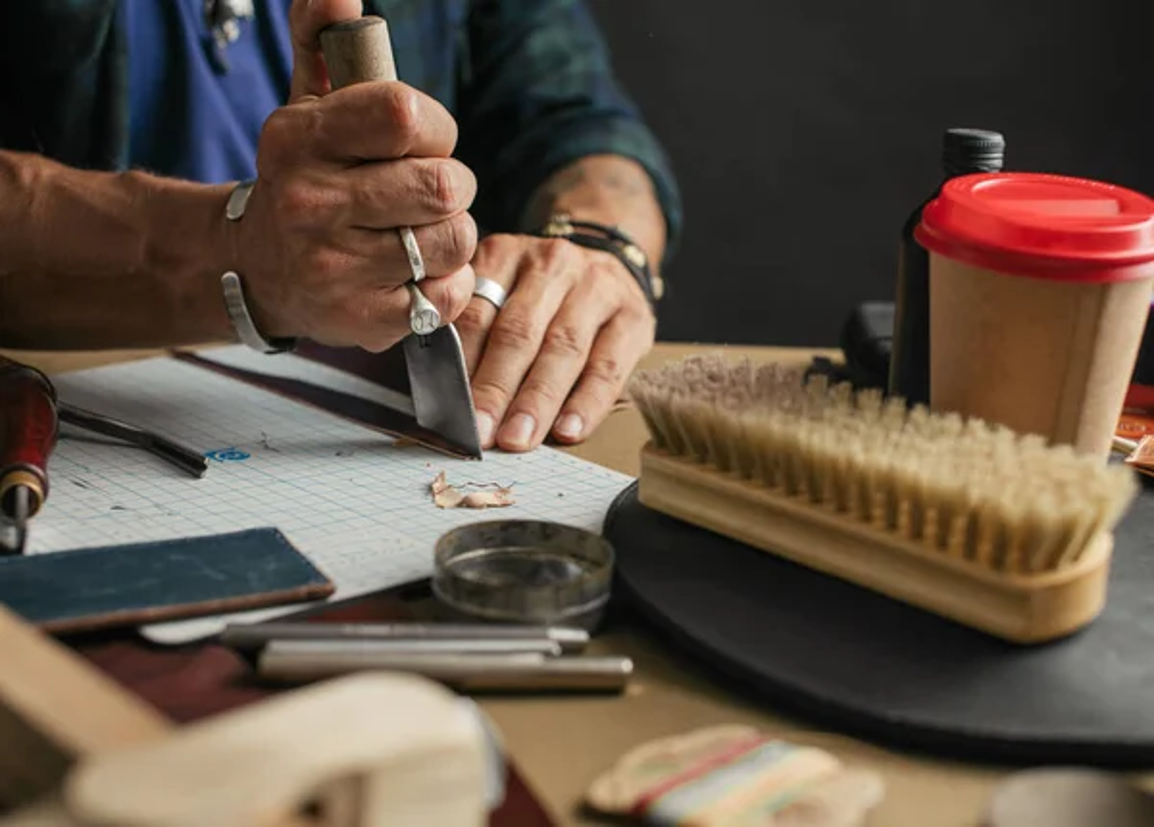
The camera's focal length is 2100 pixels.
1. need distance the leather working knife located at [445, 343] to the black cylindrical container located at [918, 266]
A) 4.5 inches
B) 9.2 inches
B
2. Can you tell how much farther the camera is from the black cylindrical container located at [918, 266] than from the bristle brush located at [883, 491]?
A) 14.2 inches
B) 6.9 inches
B
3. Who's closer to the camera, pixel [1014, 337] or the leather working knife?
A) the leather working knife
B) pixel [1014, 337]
B
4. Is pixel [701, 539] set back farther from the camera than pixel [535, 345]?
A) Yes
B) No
B
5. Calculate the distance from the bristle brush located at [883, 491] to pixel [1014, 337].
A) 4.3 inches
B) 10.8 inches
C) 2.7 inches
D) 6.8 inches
A
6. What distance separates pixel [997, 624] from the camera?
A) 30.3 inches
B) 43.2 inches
A
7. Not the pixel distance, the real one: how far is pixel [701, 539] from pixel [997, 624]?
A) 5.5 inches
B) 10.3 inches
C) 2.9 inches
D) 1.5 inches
A
